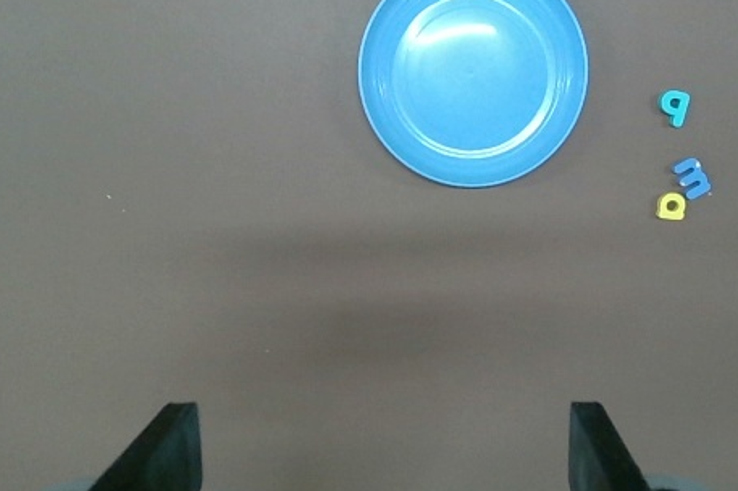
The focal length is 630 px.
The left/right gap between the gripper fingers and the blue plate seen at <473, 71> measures 0.051 meters right.
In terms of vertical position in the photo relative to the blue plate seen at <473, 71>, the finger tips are further down.
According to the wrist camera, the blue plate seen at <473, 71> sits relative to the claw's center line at 0.123 meters up.
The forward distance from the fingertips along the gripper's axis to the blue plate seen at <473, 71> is 0.400 meters.
